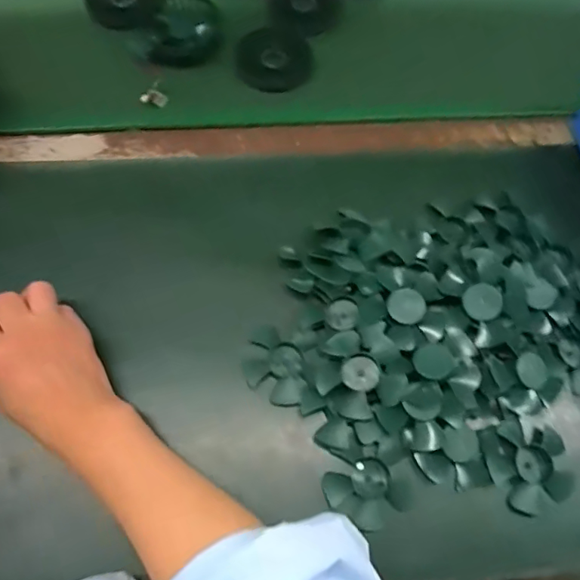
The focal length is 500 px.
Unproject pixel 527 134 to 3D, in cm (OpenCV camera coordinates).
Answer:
(25.9, -17.0, 54.3)

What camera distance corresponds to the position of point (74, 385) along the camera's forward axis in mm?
374

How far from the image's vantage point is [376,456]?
1.322 feet

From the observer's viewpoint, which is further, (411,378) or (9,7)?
(9,7)

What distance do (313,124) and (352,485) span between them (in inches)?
14.28

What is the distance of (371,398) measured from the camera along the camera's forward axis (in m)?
0.410

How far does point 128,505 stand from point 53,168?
12.88 inches

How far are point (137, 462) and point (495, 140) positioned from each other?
1.568 feet

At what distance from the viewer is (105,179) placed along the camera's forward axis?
1.640ft

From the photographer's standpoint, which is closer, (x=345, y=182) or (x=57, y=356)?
(x=57, y=356)

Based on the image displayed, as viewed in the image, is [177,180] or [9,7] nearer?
[177,180]

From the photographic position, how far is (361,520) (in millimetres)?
384

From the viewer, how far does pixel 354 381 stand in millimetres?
416

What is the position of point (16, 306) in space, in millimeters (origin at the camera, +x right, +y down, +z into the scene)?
(-215, 13, 393)

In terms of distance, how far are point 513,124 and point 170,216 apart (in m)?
0.384

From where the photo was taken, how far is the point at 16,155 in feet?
1.644

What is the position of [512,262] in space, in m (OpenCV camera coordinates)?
(0.199, -0.025, 0.446)

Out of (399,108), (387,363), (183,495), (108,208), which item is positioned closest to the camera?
(183,495)

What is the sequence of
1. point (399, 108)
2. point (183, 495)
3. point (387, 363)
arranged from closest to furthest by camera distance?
point (183, 495) < point (387, 363) < point (399, 108)

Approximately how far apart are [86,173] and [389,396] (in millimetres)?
360

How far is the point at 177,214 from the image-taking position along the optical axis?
1.682ft

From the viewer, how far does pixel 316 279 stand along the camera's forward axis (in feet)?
1.464

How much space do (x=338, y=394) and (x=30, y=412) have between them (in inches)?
9.17
